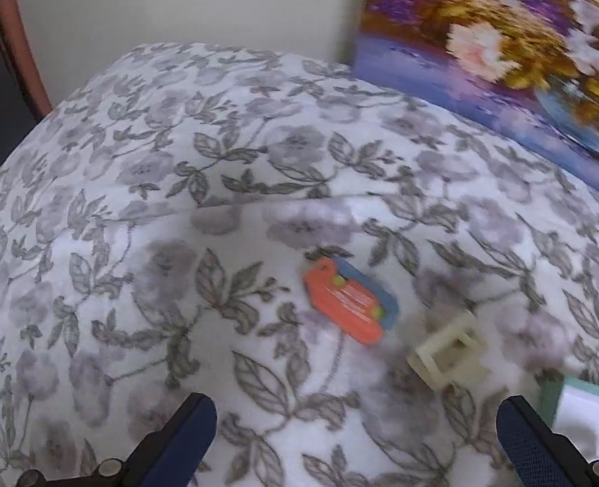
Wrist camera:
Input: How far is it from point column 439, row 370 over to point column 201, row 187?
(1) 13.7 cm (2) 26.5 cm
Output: (2) 26.5 cm
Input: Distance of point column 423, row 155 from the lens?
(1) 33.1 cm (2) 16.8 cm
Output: (1) 33.1 cm
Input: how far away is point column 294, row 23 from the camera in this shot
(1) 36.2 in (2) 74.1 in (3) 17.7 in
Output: (3) 17.7 in
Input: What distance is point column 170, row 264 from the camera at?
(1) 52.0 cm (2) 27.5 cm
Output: (2) 27.5 cm
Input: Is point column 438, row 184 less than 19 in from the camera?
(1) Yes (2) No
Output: (1) Yes
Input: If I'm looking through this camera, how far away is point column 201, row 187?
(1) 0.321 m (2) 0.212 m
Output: (1) 0.321 m
